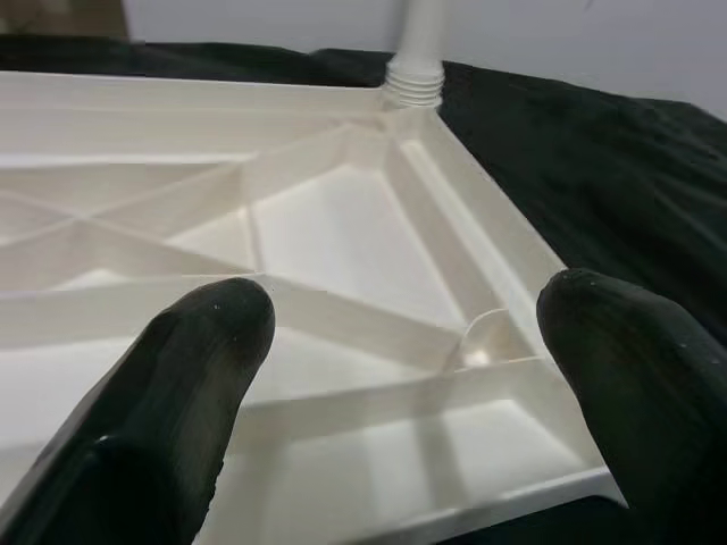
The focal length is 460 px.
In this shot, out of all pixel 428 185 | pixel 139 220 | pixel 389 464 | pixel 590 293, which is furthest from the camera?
pixel 428 185

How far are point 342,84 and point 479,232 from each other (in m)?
0.200

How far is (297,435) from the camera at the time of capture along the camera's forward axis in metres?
0.154

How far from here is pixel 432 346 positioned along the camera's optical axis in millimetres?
196

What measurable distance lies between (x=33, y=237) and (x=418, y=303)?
166 mm

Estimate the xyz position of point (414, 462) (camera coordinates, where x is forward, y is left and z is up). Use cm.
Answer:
(15.3, -1.5, -6.3)

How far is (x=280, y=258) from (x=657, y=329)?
0.614 feet

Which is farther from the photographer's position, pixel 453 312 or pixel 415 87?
pixel 415 87

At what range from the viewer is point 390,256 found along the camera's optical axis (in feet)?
0.840

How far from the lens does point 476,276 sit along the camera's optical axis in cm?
24.3

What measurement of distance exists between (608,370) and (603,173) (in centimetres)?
33.4

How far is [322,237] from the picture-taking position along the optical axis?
0.255 meters

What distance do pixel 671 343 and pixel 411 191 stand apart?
0.239 meters

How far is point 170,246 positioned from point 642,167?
0.369 meters

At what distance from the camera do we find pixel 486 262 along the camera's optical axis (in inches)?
9.85

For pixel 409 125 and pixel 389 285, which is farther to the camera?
pixel 409 125

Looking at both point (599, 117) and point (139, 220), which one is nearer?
point (139, 220)

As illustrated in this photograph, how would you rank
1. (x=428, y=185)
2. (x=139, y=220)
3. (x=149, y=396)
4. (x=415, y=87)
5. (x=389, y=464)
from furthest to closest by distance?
(x=415, y=87) > (x=428, y=185) > (x=139, y=220) > (x=389, y=464) > (x=149, y=396)

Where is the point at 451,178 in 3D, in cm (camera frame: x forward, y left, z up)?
(29.9, -5.5, 6.2)

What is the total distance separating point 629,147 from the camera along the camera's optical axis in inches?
15.99

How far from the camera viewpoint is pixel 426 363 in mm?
195

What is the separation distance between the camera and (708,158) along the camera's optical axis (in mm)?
435

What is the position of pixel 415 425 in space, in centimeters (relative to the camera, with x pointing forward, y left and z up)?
(16.6, -1.7, -5.5)
